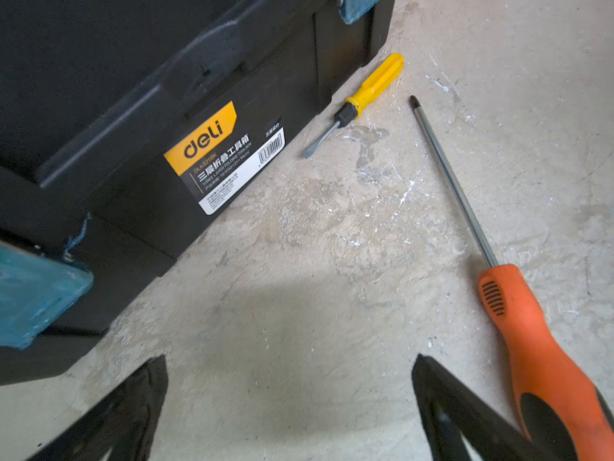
Q1. In a re-render with exponential distance fog, which would show weaker contrast, the small yellow screwdriver at column 388, row 71 or the orange screwdriver at column 567, row 421?
A1. the small yellow screwdriver

Q2. Is the toolbox at column 119, row 111 closer to the right or left edge of the photo?
A2. left

Q3. Pulling a string tight with the small yellow screwdriver at column 388, row 71 as the anchor and the orange screwdriver at column 567, row 421 as the far end, which way does it stretch in the image, left or right?
A3. right

Q4. Would a depth camera at this viewpoint give the orange screwdriver at column 567, row 421 a lesser depth reading than the small yellow screwdriver at column 388, row 71?
A4. yes

